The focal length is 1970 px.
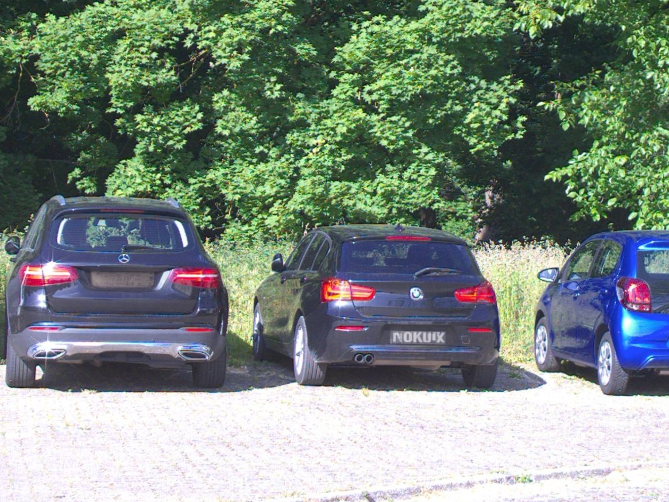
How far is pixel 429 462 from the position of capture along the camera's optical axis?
1263 centimetres

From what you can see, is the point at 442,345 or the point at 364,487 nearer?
the point at 364,487

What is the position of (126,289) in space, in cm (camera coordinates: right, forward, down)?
(-170, 1609, 31)

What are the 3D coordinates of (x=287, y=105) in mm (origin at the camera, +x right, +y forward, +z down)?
(-718, 30513, -2246)

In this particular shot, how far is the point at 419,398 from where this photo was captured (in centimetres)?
1656

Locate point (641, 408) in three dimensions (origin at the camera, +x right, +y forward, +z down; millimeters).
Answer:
(2568, 16475, 1303)

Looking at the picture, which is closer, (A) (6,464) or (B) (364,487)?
(B) (364,487)

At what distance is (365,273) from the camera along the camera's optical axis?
16.9 metres

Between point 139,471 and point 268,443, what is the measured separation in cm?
164

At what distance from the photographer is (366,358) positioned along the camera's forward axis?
16807mm

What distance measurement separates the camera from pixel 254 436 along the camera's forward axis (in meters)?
13.8

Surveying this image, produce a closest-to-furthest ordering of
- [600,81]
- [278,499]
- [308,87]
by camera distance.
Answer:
[278,499]
[308,87]
[600,81]

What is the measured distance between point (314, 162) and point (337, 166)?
0.66 meters

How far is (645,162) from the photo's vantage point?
99.3 feet

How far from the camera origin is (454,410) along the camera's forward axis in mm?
15793

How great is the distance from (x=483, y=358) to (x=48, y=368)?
368cm

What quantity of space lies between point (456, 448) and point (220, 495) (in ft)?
9.35

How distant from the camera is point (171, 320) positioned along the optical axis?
632 inches

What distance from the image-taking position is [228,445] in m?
13.2

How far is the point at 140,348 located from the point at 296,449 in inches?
133

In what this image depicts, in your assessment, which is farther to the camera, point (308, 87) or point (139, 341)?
point (308, 87)

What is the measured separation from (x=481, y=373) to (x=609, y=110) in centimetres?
1316

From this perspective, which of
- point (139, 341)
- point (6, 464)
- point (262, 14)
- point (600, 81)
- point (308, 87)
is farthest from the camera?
point (600, 81)
